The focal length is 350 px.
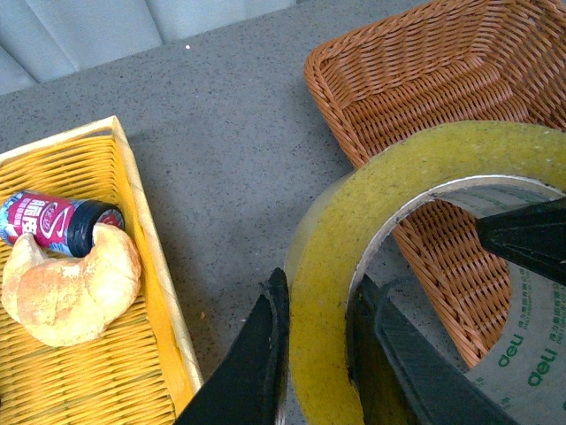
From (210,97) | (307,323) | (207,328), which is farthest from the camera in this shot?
(210,97)

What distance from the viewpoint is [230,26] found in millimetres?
416

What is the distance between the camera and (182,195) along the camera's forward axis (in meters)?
0.331

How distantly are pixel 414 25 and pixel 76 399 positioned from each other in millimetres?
420

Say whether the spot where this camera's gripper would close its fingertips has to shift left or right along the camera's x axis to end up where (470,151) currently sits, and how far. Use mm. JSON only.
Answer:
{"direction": "right", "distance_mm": 39}

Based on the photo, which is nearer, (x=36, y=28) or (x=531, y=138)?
(x=531, y=138)

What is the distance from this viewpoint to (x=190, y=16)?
0.391 m

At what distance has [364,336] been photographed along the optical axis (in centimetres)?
8.1

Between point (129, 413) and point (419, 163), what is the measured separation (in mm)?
275

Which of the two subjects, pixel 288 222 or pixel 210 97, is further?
pixel 210 97

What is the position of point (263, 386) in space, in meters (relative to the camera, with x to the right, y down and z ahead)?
(-0.003, 0.029, 0.060)

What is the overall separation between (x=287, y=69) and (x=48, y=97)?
26.2 cm

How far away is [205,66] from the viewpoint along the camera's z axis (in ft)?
1.284

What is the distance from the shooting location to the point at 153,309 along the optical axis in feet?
0.856

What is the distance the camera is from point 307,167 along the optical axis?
34.2 cm

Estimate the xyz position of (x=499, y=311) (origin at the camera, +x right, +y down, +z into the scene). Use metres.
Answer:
(0.167, 0.072, 0.270)

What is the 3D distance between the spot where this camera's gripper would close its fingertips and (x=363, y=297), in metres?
0.019

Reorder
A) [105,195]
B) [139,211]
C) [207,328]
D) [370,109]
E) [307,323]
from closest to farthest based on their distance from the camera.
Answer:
1. [307,323]
2. [139,211]
3. [207,328]
4. [105,195]
5. [370,109]

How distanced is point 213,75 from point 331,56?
0.144 m

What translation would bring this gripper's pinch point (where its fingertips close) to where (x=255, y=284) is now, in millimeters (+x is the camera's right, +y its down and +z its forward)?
(-34, 38, 197)

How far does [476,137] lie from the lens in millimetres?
92

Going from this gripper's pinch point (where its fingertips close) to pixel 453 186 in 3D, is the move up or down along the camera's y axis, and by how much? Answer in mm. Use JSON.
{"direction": "up", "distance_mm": 27}

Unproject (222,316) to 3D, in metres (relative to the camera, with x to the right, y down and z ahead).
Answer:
(-0.049, 0.080, 0.289)

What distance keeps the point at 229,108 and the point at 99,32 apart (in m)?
0.153

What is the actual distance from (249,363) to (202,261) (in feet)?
0.821

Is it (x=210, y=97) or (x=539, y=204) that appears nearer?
(x=539, y=204)

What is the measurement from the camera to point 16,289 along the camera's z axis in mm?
240
